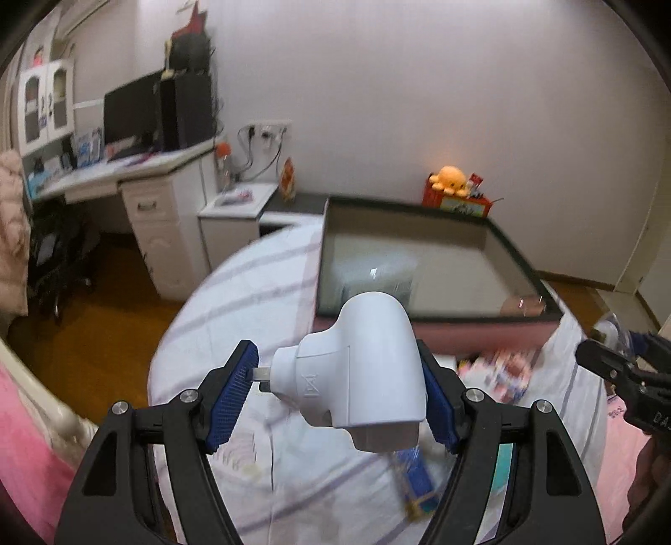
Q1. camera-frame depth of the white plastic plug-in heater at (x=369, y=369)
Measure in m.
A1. 0.069 m

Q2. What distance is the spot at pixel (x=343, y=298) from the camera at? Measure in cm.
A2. 21.8 cm

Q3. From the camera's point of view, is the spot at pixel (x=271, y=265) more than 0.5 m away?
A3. no

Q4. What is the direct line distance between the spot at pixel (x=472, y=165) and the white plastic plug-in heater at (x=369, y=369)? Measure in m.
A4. 1.499 m

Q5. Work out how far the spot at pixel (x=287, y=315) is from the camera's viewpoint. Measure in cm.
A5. 26.2 cm

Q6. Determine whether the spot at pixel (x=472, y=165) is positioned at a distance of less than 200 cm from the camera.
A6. yes

